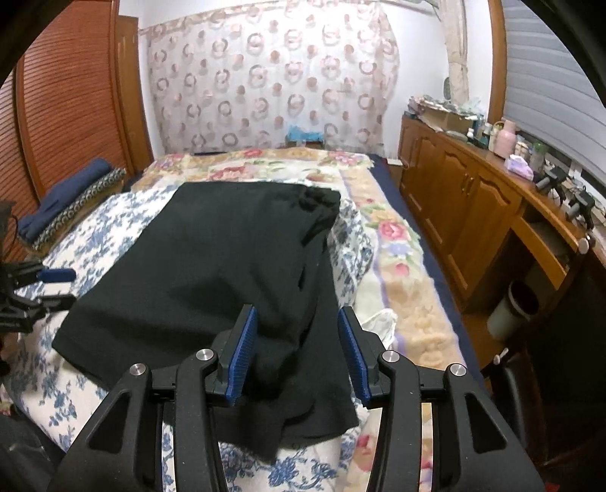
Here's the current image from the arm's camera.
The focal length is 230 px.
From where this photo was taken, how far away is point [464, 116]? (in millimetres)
1030
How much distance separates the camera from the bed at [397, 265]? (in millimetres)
613
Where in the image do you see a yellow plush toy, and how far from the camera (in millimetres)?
can't see any yellow plush toy
